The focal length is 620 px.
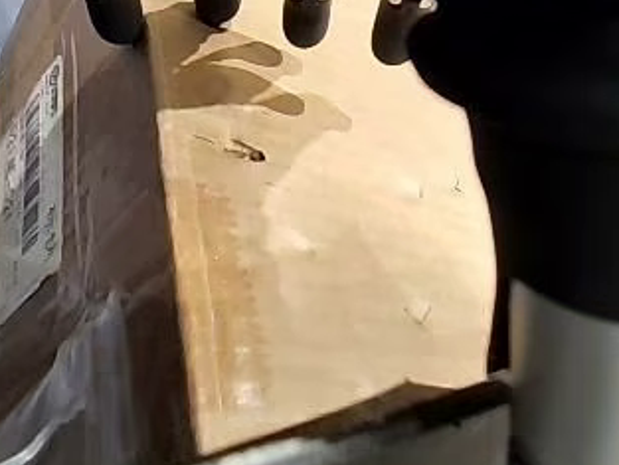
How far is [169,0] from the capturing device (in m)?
0.154

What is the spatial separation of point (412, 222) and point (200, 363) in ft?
0.228

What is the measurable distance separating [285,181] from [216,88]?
29mm

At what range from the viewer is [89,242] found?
0.448 feet

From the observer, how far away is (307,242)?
12.9 centimetres

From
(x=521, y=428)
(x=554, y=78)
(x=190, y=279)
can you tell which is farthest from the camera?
(x=190, y=279)

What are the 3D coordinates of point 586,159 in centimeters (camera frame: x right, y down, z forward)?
(2.4, -0.7, 5.8)

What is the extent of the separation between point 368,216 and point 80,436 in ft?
0.252

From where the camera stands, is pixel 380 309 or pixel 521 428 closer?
pixel 521 428

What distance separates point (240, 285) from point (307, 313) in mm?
14

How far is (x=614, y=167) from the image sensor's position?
0.186ft

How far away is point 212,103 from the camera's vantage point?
0.140 m

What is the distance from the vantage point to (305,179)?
0.140m

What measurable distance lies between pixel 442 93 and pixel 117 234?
0.271ft

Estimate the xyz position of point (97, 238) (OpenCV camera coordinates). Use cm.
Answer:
(-4.7, 0.1, 13.4)

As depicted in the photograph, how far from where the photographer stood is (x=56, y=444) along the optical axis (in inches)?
4.97

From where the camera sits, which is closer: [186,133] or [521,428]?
[521,428]

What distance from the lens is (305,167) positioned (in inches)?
5.61

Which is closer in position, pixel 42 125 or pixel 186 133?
pixel 186 133

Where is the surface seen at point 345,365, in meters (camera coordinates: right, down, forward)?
(0.006, 0.024, 0.117)

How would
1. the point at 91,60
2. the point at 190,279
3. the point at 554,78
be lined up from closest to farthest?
the point at 554,78 < the point at 190,279 < the point at 91,60

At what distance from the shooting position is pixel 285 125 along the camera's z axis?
0.148m

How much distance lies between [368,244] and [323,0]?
2.33 inches
